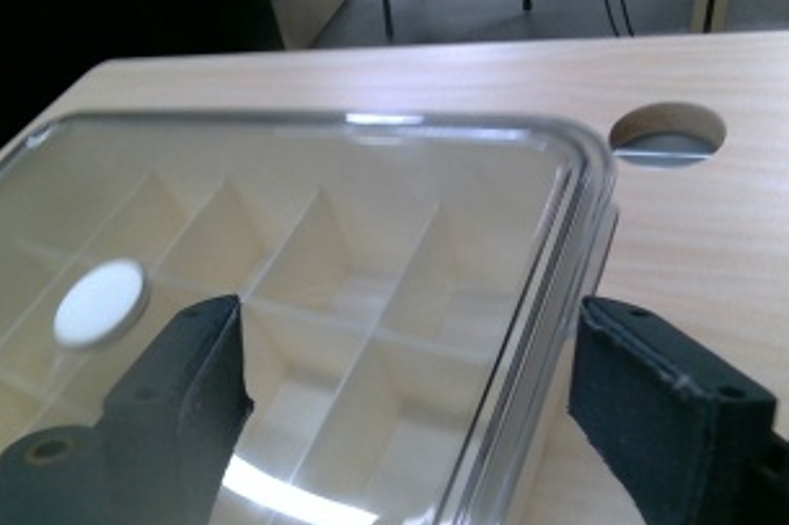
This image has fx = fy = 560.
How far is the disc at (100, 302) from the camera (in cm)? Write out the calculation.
Actual size ≈ 3.6 cm
Endpoints: (60, 344), (138, 265)
Size in the image = √((138 − 60)² + (344 − 265)²) = 111 px
Distance from the camera = focal length × actual size ÷ size in the image = 560 × 3.6 ÷ 111 = 18.2 cm
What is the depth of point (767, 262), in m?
0.21
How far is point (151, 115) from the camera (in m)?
0.28
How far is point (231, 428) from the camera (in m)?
0.09
